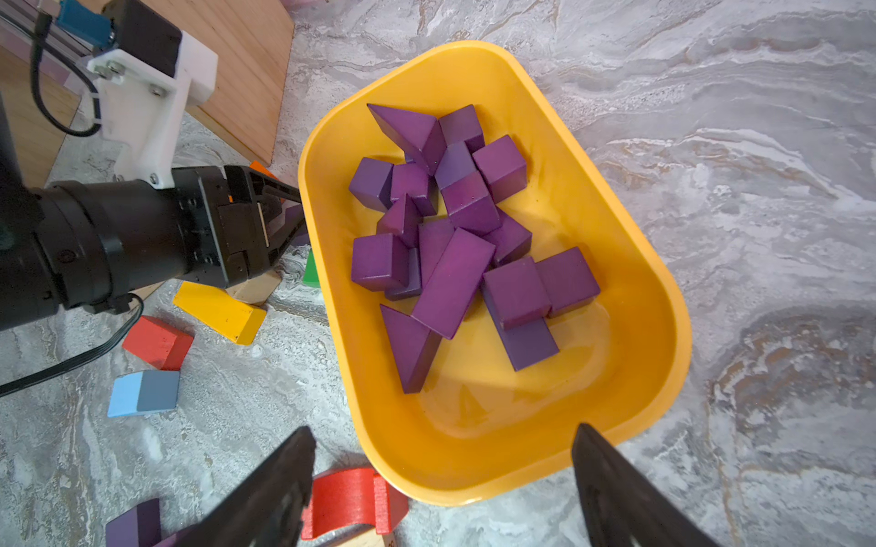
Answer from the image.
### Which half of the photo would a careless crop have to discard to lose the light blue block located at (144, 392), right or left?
Left.

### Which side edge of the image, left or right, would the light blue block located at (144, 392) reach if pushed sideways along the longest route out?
Right.

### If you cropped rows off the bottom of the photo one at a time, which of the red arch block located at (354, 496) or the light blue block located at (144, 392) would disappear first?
The red arch block.

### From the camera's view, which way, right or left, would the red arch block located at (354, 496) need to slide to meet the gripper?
Right.

